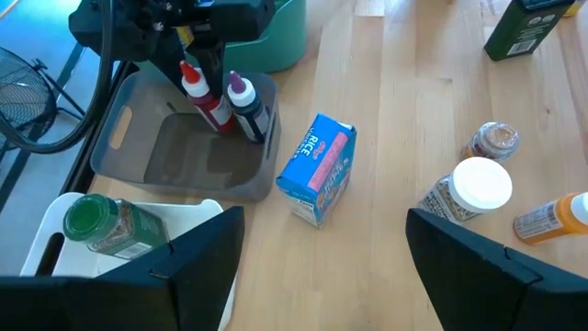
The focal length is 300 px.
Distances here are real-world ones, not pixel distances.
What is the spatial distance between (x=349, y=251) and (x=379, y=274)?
1.56 inches

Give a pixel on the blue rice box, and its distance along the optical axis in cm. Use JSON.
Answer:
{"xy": [316, 167], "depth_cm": 24.0}

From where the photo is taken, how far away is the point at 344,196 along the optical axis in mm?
358

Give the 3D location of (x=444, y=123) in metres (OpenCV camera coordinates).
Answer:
(0.189, -0.057, 0.379)

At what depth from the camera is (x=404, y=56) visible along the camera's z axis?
0.427 metres

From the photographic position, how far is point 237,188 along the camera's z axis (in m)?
0.315

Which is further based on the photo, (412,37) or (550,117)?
(412,37)

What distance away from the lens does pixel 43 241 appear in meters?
0.304

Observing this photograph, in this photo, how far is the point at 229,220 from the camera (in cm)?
9.2

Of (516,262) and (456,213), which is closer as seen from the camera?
(516,262)

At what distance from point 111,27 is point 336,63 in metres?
0.304

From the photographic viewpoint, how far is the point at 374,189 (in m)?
0.357

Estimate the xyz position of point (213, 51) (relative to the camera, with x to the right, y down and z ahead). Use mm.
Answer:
(-77, -108, 275)

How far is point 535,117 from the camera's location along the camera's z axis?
0.367 meters

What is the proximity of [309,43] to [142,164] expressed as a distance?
11.79 inches

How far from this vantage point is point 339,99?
1.352 feet
